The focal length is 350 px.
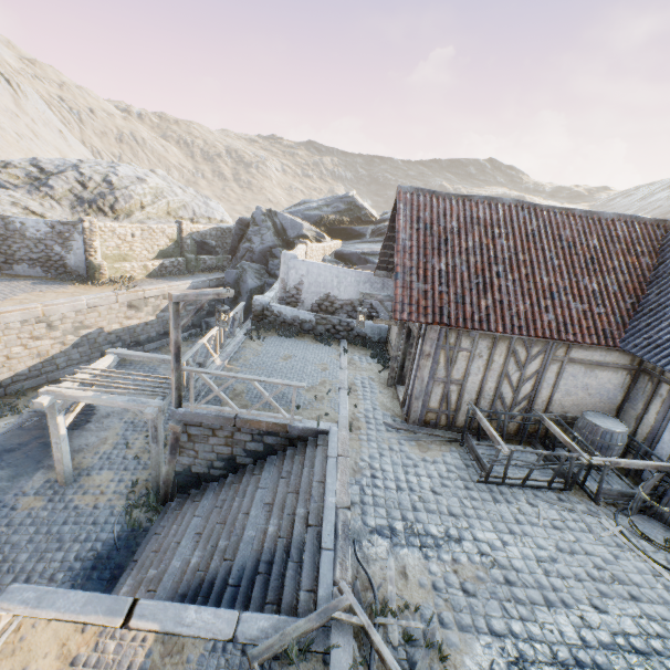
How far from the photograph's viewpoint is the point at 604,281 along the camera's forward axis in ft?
30.3

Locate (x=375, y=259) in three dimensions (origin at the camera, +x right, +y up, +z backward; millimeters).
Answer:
(2544, 4821, -22361)

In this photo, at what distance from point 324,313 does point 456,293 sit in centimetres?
743

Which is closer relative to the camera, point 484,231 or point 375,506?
point 375,506

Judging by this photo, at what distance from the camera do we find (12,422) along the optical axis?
12.5 m

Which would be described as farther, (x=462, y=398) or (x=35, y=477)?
(x=35, y=477)

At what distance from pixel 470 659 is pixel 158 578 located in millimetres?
6069

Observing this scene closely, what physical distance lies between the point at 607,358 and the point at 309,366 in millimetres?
8322

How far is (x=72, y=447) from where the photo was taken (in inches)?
462

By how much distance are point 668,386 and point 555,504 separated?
382 centimetres

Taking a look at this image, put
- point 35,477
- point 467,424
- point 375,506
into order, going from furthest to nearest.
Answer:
point 35,477, point 467,424, point 375,506

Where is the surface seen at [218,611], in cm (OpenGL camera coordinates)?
(-156, -369, -475)

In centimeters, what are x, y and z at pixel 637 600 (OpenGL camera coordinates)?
(476, -418, -569)

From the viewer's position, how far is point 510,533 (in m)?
6.60

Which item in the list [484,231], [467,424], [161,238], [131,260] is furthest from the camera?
[161,238]

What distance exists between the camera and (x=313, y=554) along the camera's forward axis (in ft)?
19.3

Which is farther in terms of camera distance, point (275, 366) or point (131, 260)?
point (131, 260)

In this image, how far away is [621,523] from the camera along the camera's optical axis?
7.17 meters

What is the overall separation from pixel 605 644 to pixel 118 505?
34.9 feet

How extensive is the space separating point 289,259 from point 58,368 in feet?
37.1

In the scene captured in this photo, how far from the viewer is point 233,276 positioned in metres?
22.5

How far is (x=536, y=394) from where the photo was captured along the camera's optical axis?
29.6ft

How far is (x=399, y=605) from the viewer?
202 inches
